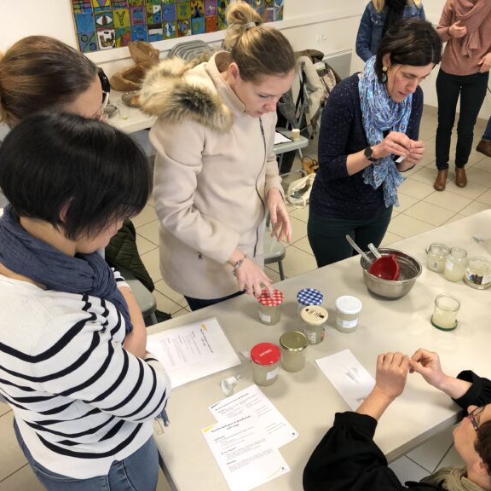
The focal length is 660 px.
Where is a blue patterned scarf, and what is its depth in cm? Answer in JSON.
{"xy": [378, 124], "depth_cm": 249.8}
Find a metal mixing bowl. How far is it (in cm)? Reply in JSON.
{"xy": [392, 285], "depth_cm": 225.6}
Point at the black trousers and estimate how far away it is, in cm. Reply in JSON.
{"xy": [466, 118], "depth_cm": 469.7}
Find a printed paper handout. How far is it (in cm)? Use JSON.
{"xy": [193, 350], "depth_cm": 207.5}
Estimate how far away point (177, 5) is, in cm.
452.4
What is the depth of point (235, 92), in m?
2.079
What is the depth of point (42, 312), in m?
1.414
